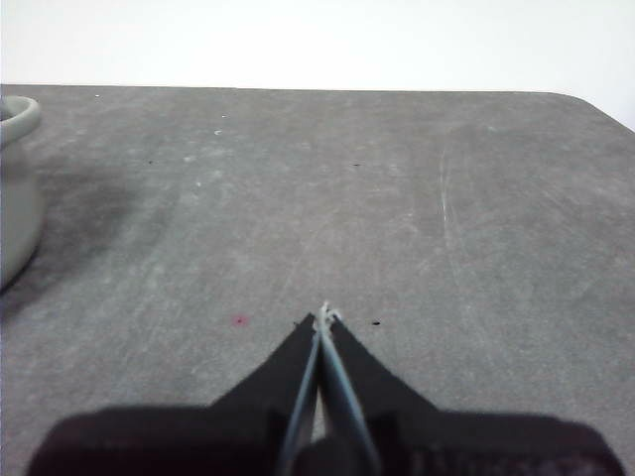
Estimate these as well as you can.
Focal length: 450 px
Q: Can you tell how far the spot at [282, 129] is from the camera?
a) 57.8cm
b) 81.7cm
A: a
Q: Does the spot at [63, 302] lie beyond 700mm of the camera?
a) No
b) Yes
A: a
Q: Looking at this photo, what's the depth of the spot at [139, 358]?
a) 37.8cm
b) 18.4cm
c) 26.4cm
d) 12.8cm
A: c
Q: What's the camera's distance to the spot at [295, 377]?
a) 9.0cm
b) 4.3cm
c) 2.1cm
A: a
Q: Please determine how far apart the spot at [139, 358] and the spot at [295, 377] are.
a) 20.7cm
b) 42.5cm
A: a
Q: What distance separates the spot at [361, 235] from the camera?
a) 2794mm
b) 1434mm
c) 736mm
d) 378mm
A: d
